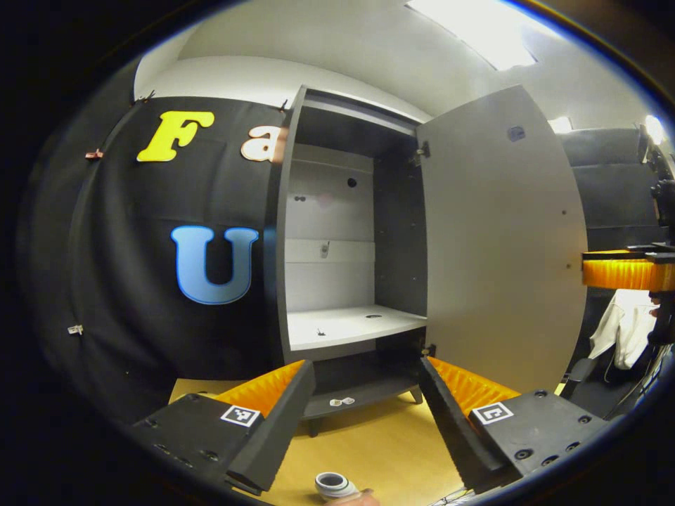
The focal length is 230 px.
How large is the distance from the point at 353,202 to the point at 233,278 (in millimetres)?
536

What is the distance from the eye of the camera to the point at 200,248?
2.318ft

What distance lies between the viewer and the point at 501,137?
0.32m

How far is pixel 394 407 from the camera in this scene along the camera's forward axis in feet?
1.75

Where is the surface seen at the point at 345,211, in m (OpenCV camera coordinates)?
(0.026, -0.161, 0.764)

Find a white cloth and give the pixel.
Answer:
(621, 327)

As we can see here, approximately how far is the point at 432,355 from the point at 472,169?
538 millimetres

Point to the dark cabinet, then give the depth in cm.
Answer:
(330, 246), 72.8 cm

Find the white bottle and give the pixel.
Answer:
[333,483]

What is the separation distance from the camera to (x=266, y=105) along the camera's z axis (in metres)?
0.88

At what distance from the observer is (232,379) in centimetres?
69.7

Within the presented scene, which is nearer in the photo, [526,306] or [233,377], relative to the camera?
[526,306]

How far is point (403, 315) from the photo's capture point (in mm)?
584

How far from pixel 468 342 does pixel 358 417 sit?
0.42 meters

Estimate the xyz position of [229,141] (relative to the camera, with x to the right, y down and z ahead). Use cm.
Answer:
(-48.2, -54.0, 78.2)

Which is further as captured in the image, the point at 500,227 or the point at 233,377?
the point at 233,377

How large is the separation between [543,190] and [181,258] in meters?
1.02

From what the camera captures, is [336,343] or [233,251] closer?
[336,343]

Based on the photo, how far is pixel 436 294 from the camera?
0.51 meters

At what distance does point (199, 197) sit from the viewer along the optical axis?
28.09 inches
